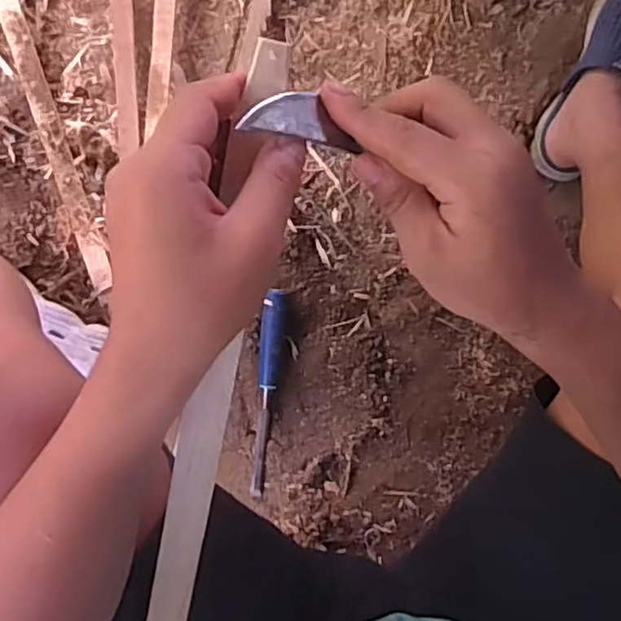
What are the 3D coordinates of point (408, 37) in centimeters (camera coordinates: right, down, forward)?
(11.5, -32.0, 74.8)

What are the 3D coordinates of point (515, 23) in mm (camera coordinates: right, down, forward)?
(246, -344, 765)

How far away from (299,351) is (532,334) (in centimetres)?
46.3

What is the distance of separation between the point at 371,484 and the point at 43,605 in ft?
1.65

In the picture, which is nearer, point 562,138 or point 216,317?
point 216,317

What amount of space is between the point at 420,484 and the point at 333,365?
17.7 cm

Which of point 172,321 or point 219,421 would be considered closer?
point 172,321

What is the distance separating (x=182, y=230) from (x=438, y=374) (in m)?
0.56

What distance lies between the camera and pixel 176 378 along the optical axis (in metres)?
0.25

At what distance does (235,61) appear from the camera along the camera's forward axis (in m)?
0.73

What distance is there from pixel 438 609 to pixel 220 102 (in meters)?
0.42

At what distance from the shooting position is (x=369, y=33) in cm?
74.5

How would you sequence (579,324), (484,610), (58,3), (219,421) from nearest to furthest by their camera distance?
(579,324)
(219,421)
(484,610)
(58,3)

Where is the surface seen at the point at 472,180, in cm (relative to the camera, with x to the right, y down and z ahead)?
(6.7, -5.4, 26.6)

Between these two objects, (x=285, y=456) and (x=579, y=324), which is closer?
(x=579, y=324)

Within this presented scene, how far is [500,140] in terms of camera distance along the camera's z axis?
283mm

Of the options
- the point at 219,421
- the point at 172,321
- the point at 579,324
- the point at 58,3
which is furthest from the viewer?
the point at 58,3

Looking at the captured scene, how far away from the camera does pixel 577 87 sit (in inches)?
27.48

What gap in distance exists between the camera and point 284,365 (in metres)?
0.73

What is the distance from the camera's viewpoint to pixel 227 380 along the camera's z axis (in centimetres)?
31.6

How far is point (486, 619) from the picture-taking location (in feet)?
1.59

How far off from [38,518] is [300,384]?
0.49 metres

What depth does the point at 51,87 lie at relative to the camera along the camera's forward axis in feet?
2.27
